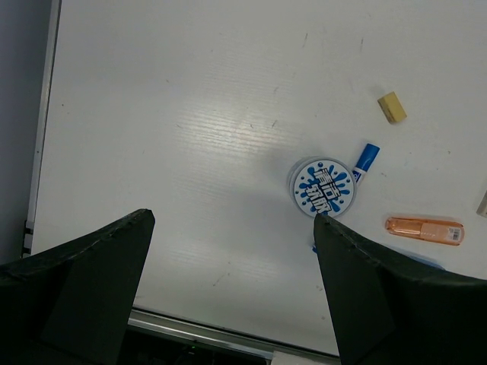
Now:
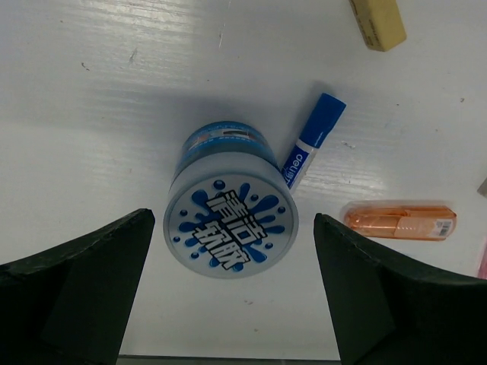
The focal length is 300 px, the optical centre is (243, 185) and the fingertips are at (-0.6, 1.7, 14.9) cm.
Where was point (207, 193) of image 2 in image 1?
[314, 168]
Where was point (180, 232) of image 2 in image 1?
[299, 188]
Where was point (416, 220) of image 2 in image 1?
[434, 226]
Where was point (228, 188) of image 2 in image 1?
[324, 167]
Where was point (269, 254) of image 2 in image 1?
[341, 207]
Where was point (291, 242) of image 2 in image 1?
[352, 201]
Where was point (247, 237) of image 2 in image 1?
[331, 195]
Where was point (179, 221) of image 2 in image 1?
[300, 182]
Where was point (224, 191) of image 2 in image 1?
[322, 168]
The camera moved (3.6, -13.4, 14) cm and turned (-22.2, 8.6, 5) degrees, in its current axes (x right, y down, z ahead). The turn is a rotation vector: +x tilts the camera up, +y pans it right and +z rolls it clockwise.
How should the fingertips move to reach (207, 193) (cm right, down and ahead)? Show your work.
Same point in image 1: (314, 168)
Lens distortion: small
Without the rotation = (314, 168) rotated by (22.2, -8.6, -5) degrees = (265, 39)
Disparity in y = 39 - 193 = -154 px
Pixels from centre = 39 - 185 = -146 px
Depth = (focal length * move down - pixels from centre * move ahead) / disparity = (300 * (-13.4) - (-146) * 14) / (-154) = (-4020 - (-2044)) / (-154) = -1976 / (-154) = 12.8 cm
Right of the camera = (x - centre x) * depth / focal length = (207 - 243) * 12.8 / 300 = -1.5 cm
Down from the camera = (y - centre y) * depth / focal length = (193 - 185) * 12.8 / 300 = 0.3 cm
Offset = (right, down, depth) - fingertips = (-1.5, 0.3, 12.8) - (-0.6, 1.7, 14.9) = (-0.9, -1.4, -2.1) cm
Would closing now pinch that exact spot? no
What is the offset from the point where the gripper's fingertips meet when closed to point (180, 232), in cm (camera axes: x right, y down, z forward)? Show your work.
Same point in image 1: (299, 188)
Lens distortion: small
Without the rotation = (299, 188) rotated by (22.2, -8.6, -5) degrees = (250, 64)
Disparity in y = 64 - 232 = -168 px
Pixels from centre = 64 - 185 = -121 px
Depth = (focal length * move down - pixels from centre * move ahead) / disparity = (300 * (-13.4) - (-121) * 14) / (-168) = (-4020 - (-1694)) / (-168) = -2326 / (-168) = 13.8 cm
Right of the camera = (x - centre x) * depth / focal length = (180 - 243) * 13.8 / 300 = -2.9 cm
Down from the camera = (y - centre y) * depth / focal length = (232 - 185) * 13.8 / 300 = 2.2 cm
Offset = (right, down, depth) - fingertips = (-2.9, 2.2, 13.8) - (-0.6, 1.7, 14.9) = (-2.3, 0.5, -1.1) cm
Would closing now pinch that exact spot? maybe
